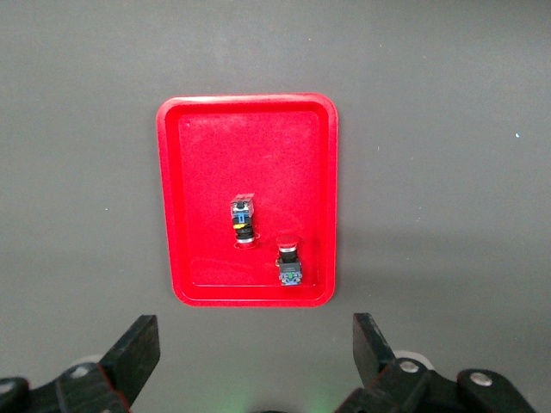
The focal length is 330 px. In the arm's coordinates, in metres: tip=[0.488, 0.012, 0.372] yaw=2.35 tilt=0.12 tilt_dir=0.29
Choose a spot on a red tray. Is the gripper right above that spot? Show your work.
Red tray: at (199, 173)
Where the gripper would land: (284, 203)
Error right in the picture ≈ -0.135 m
Error up in the picture ≈ 0.050 m
Picture right, in the arm's axes = (cos(yaw), sin(yaw)) = (cos(2.35), sin(2.35)) = (-0.703, 0.711)
Picture up, in the arm's axes = (-sin(yaw), cos(yaw)) = (-0.711, -0.703)
Move = error right × picture right + error up × picture up = -0.135 × (-0.703, 0.711) + 0.050 × (-0.711, -0.703) = (0.059, -0.131) m
Target = tip + move = (0.488, 0.012) + (0.059, -0.131) = (0.547, -0.119) m
Length of the move = √(0.059² + (-0.131)²) = 0.144 m
Lined up (within 0.02 m)? 0.144 ≥ 0.02, so no
